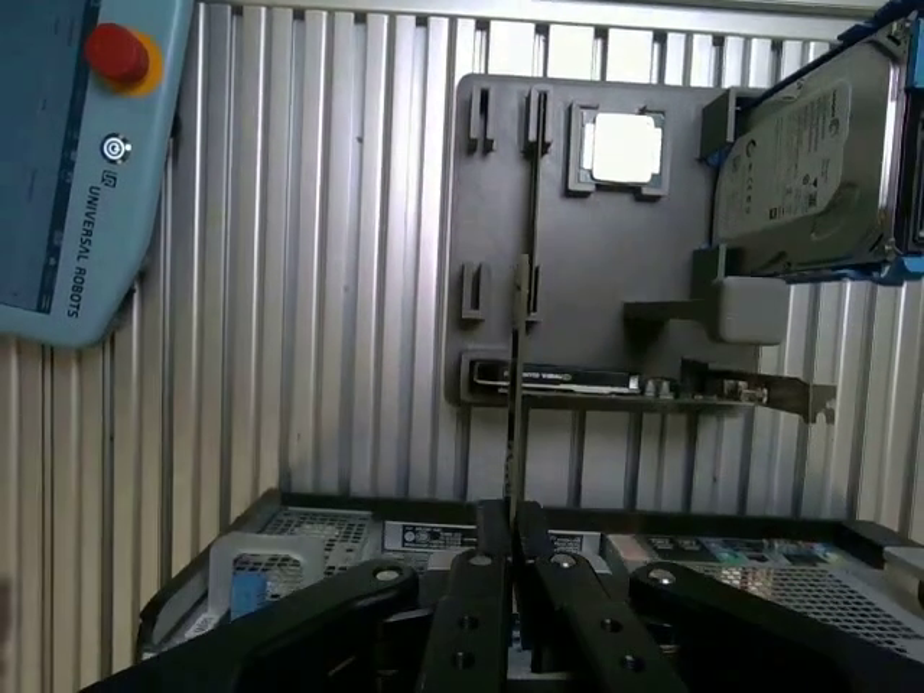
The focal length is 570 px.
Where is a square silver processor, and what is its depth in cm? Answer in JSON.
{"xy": [621, 150], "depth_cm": 35.7}
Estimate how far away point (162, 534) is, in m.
0.381
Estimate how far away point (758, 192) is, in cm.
31.8
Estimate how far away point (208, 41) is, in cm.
36.7
